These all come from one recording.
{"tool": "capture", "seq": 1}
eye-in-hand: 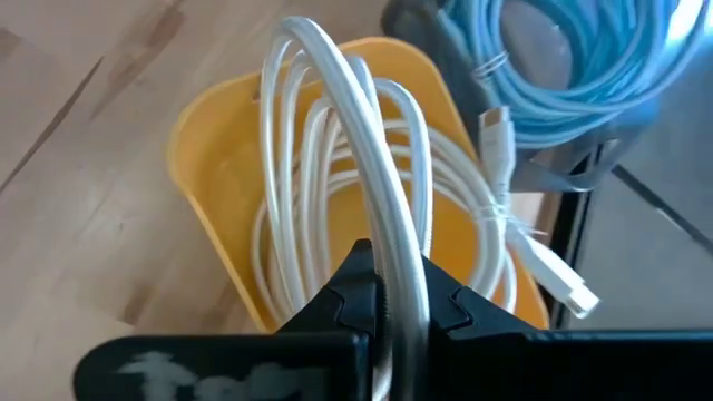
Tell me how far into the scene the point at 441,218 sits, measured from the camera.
~22.4 centimeters
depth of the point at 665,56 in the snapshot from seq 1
~23.5 centimeters
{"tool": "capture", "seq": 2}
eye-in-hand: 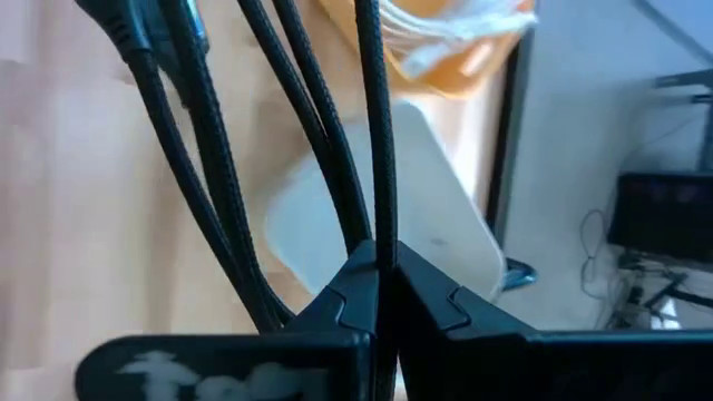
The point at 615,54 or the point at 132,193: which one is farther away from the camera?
The point at 615,54
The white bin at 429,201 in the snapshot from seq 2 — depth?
~31.1 centimeters
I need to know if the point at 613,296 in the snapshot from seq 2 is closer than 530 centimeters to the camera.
Yes
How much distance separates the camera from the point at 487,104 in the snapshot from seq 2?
~40.1 centimeters
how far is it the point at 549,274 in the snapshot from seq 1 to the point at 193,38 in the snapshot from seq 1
~24.6 centimeters
